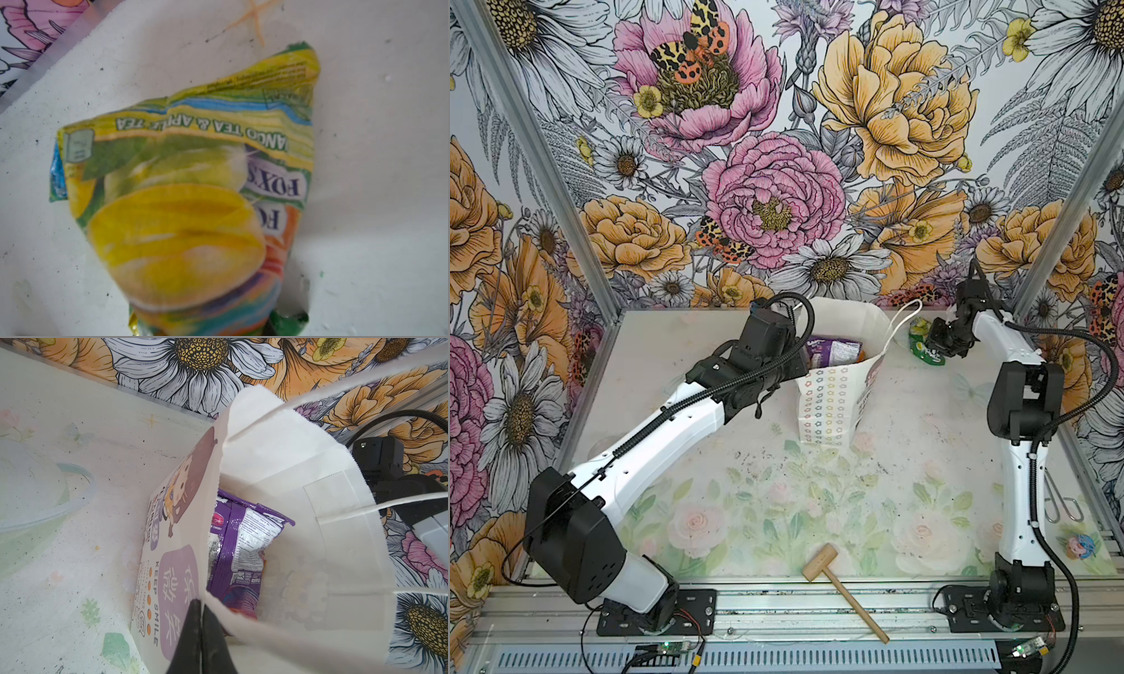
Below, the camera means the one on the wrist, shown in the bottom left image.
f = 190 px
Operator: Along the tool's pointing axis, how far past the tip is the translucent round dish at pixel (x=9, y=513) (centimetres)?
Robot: 17.0
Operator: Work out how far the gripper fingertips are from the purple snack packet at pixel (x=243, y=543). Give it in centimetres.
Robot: 10.7
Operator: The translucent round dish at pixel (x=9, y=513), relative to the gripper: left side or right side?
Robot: left
